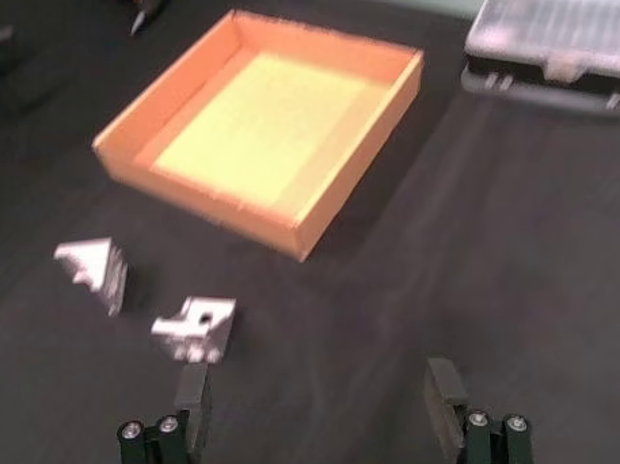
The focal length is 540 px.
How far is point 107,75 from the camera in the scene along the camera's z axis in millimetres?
548

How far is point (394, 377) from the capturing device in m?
0.330

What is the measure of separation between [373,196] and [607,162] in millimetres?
177

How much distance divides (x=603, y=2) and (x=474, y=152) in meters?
0.172

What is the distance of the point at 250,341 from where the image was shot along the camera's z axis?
0.352 metres

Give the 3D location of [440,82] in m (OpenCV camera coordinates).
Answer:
(0.118, -0.136, 0.483)

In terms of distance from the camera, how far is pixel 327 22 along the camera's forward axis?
21.92 inches

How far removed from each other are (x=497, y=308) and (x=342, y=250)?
108 millimetres

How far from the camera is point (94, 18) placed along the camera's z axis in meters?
0.620

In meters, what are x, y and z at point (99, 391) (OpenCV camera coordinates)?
(-0.136, 0.103, 0.342)

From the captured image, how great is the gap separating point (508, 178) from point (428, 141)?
0.069 metres

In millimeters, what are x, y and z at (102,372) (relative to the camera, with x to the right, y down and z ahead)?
(-137, 92, 349)

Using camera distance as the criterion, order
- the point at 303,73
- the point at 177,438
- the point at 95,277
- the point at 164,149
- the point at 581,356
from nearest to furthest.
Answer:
the point at 177,438 < the point at 581,356 < the point at 95,277 < the point at 164,149 < the point at 303,73

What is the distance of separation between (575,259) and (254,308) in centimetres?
21.7

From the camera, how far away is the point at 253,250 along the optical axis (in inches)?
15.53

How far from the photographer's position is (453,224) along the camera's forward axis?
391 millimetres

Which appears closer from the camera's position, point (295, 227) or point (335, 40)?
point (295, 227)

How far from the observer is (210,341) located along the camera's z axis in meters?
0.323

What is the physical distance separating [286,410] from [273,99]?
0.933ft

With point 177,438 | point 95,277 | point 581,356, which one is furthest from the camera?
point 95,277

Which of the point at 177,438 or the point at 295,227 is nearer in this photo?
the point at 177,438

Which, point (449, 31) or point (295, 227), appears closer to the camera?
point (295, 227)

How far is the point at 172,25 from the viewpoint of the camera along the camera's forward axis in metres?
0.592
